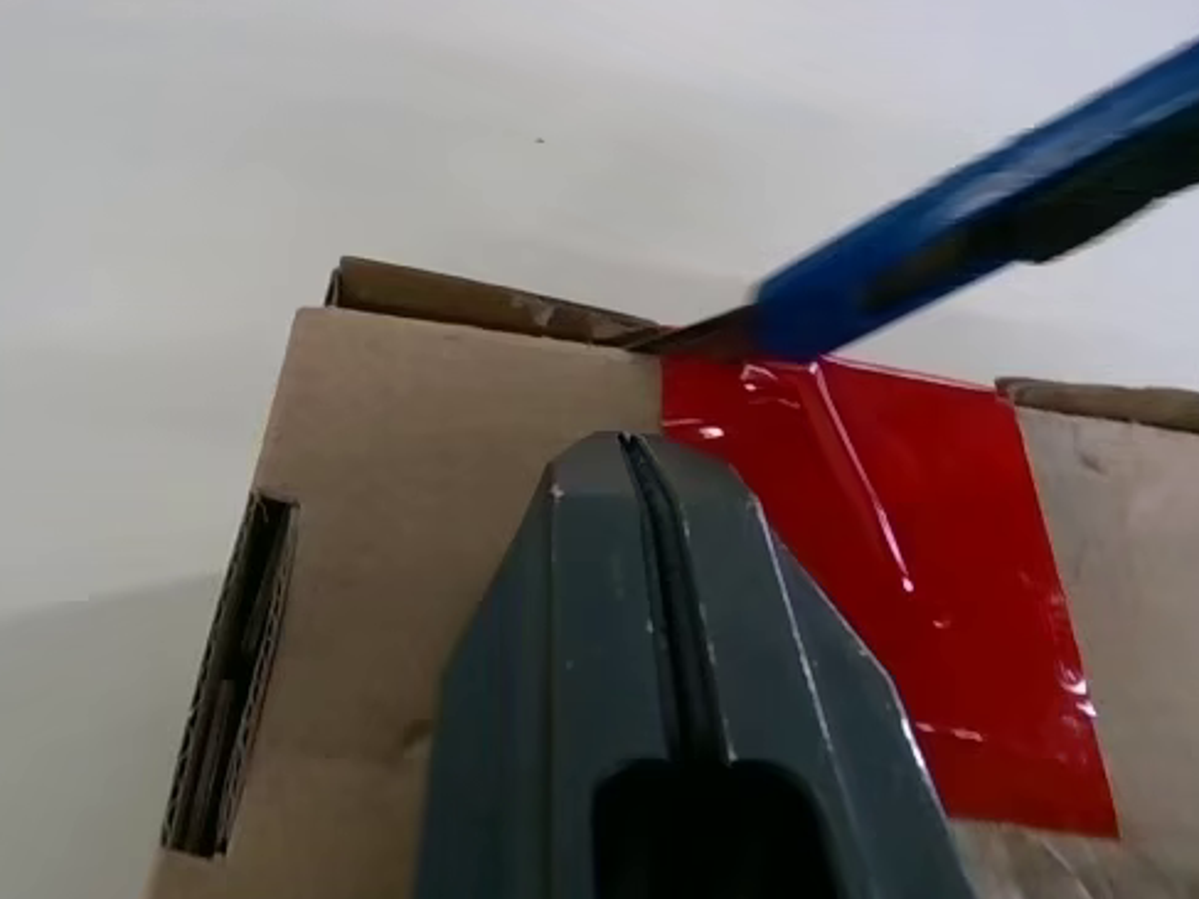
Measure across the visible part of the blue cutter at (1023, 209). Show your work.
Real size ≈ 1.4 cm
Endpoints: (994, 154), (1049, 256)
Apparent size = √((1049 - 994)² + (256 - 154)²) = 116 px
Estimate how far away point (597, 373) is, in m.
0.11
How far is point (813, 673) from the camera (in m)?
0.06
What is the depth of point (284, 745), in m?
0.08
